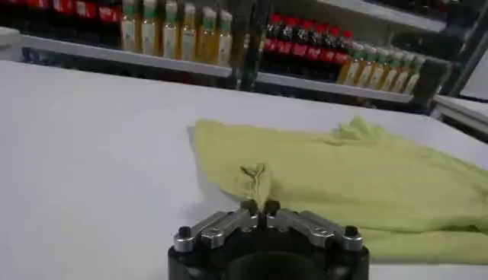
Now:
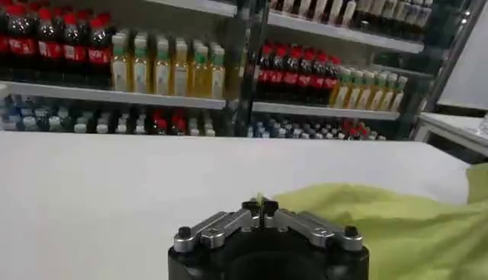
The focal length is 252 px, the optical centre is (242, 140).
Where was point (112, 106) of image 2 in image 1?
[121, 67]
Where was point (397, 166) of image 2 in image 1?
[392, 130]
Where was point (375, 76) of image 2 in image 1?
[390, 54]
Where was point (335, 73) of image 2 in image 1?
[347, 48]
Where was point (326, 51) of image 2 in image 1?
[340, 26]
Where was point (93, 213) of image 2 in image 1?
[76, 123]
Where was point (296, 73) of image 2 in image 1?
[306, 45]
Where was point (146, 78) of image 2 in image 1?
[154, 40]
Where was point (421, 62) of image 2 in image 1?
[442, 45]
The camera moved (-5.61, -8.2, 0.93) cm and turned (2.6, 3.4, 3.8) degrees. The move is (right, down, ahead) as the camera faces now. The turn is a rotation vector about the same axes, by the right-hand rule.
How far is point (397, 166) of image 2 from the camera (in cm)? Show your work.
Same point in image 1: (392, 130)
Lens distortion: small
With the camera's turn undone = (392, 130) rotated by (-2.6, -3.4, -3.8) degrees = (372, 132)
Parallax in y = 132 - 166 = -34 px
Pixels from centre = 132 - 140 = -8 px
Depth = (focal length * move down - pixels from centre * move ahead) / parallax = (252 * (-8.2) - (-8) * 0.93) / (-34) = (-2066.4 - (-7.44)) / (-34) = -2058.96 / (-34) = 60.6 cm
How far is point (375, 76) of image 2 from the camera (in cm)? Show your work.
Same point in image 1: (390, 54)
Lens distortion: small
With the camera's turn undone = (390, 54) rotated by (-2.6, -3.4, -3.8) degrees = (363, 60)
Parallax in y = 60 - 76 = -16 px
Pixels from centre = 60 - 140 = -80 px
Depth = (focal length * move down - pixels from centre * move ahead) / parallax = (252 * (-8.2) - (-80) * 0.93) / (-16) = (-2066.4 - (-74.4)) / (-16) = -1992 / (-16) = 124.5 cm
